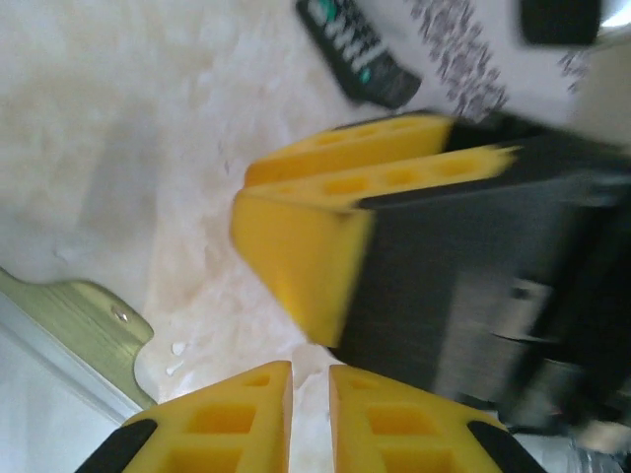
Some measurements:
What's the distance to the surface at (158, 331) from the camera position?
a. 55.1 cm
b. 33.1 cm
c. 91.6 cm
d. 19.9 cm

d

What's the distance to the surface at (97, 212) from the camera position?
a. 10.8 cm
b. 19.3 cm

b

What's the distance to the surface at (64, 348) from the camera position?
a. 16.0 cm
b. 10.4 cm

a

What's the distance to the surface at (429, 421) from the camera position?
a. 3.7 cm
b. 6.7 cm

b

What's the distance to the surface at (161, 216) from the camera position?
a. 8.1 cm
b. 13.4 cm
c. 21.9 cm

c

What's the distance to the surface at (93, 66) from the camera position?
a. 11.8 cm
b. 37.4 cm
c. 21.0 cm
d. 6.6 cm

c

